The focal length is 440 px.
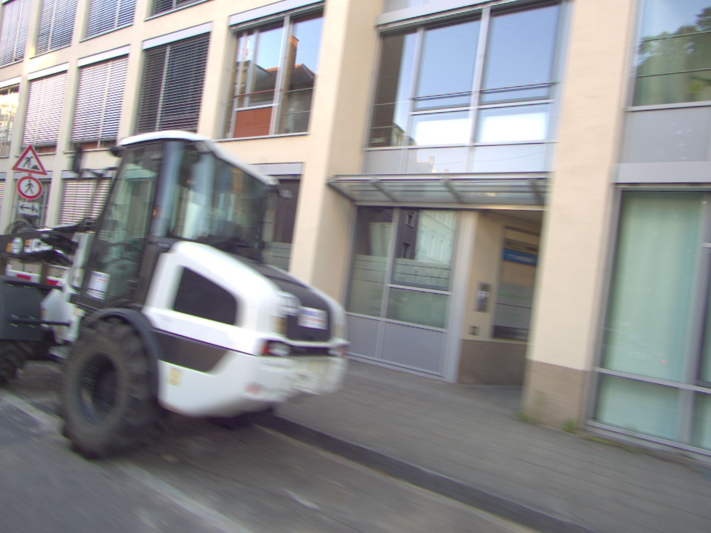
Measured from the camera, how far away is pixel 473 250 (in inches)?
299

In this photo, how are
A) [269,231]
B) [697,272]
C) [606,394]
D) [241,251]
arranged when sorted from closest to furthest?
[241,251], [269,231], [697,272], [606,394]

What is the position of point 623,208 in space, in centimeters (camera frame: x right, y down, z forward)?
(364, -75, 613)

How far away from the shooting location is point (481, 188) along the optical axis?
24.3 feet

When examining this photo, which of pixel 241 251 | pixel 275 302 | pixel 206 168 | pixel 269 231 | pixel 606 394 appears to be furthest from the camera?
pixel 606 394

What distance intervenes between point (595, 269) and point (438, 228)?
9.41ft

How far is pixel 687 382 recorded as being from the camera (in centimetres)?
526

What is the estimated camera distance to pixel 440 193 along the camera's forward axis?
312 inches

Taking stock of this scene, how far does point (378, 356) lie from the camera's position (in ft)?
27.0

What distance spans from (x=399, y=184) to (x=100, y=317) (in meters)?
5.77

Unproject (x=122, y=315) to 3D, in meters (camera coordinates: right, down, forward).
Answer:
(-1.74, 0.35, 3.20)

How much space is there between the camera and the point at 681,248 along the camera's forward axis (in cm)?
554

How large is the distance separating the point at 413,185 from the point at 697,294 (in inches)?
180

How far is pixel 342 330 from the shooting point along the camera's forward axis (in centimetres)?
392

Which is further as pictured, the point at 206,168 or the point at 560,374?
the point at 560,374

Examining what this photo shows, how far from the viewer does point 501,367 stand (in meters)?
7.92

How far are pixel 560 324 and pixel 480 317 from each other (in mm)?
2018

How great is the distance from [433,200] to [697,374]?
14.3 feet

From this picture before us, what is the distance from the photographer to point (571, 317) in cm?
567

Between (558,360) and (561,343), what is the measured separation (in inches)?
8.5

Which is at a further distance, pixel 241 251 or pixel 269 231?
pixel 269 231

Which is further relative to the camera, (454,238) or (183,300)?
(454,238)

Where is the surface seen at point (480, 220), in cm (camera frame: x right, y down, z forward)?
(214, -76, 765)
